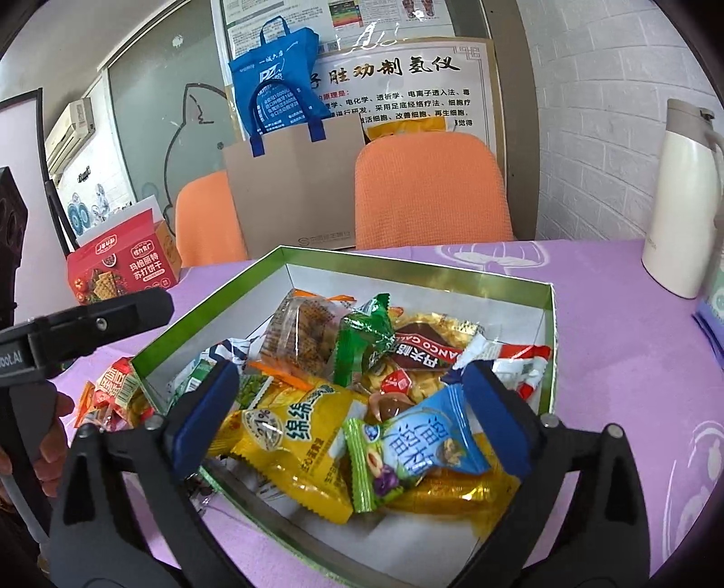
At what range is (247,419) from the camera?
0.389ft

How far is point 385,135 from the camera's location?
0.827 m

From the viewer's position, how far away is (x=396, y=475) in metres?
0.093

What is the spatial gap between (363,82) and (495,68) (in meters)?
0.444

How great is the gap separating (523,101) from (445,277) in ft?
2.885

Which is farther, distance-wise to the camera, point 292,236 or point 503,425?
point 292,236

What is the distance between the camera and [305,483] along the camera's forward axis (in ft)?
0.322

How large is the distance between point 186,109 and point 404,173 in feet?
3.370

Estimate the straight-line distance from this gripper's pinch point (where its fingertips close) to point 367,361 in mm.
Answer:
50

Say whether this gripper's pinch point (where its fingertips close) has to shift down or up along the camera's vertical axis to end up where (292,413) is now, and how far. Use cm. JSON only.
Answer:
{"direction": "down", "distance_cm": 2.7}

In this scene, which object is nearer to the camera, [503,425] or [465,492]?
[503,425]

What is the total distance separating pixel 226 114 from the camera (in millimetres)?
887

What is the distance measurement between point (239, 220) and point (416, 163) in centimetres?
54.0

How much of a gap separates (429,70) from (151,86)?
1238 millimetres

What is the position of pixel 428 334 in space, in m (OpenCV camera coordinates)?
(0.059, 0.036, 0.198)

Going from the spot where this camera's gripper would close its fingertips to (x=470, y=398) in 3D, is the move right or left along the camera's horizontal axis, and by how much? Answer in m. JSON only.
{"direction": "right", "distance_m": 0.047}

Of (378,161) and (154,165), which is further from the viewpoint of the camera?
(154,165)

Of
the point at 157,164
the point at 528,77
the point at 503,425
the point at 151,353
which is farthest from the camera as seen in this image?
the point at 157,164

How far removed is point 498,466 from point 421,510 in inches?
1.68

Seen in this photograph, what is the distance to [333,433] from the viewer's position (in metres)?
0.120

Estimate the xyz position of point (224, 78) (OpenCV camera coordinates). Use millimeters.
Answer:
(-475, -783, 762)

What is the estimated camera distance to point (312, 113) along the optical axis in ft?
2.231

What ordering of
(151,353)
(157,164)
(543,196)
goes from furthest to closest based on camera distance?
(157,164) → (543,196) → (151,353)

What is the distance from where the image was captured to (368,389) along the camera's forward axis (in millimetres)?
179

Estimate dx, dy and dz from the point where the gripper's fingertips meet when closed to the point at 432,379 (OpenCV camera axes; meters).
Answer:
(0.053, 0.025, 0.040)

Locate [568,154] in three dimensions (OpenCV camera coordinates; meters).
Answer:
(0.613, -0.366, 0.534)

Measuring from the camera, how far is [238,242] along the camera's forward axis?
834 mm
